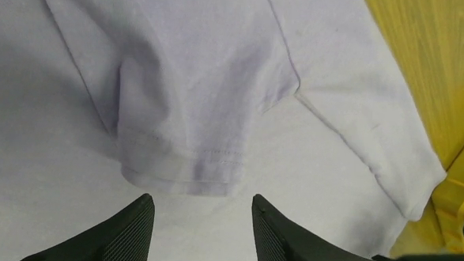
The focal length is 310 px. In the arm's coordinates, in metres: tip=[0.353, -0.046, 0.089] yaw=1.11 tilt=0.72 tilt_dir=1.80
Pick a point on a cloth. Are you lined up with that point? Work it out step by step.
Cloth: pixel (40, 179)
Spot straight below the gripper: (156, 164)
Error right in the image ≈ -0.061 m
Error up in the image ≈ -0.003 m
Image right, in the arm's axes = (cos(yaw), sin(yaw)) = (cos(1.11), sin(1.11)) = (0.445, 0.896)
Image up, in the arm's axes = (-sin(yaw), cos(yaw)) = (-0.896, 0.445)
Move = error right · image right + error up · image up = -0.061 · (0.445, 0.896) + (-0.003) · (-0.896, 0.445) = (-0.024, -0.056) m
Target = tip + move = (0.353, -0.046) + (-0.024, -0.056) = (0.329, -0.102) m
Distance to move = √((-0.024)² + (-0.056)²) = 0.061 m
Lined up (within 0.02 m)? 0.061 ≥ 0.02, so no
